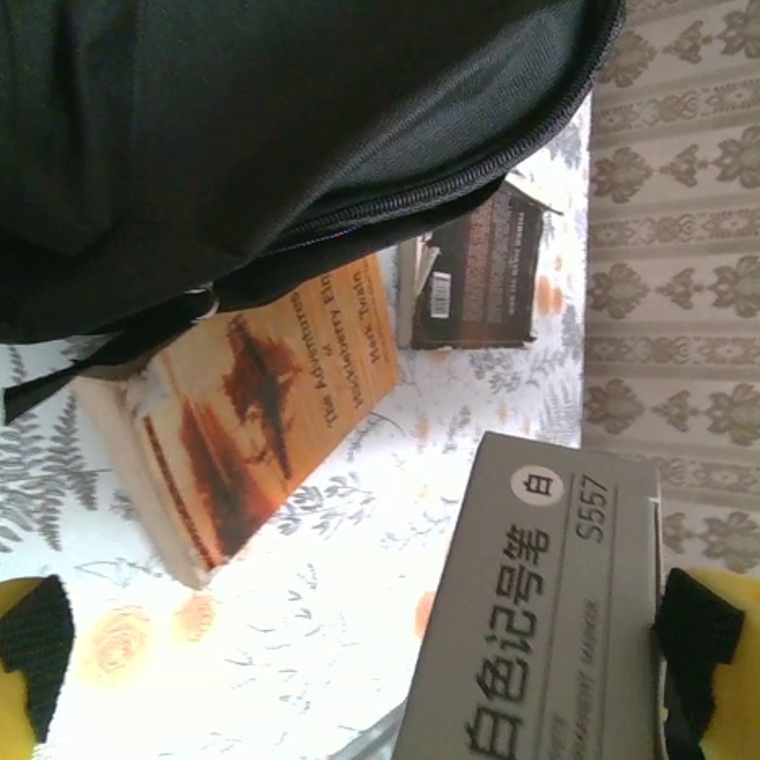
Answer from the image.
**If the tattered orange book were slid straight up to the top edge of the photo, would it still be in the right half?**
No

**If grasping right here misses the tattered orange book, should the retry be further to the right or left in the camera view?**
Left

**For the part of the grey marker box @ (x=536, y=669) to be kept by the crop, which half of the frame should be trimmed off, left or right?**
Left

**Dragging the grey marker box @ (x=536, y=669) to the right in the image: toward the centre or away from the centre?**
Away from the centre

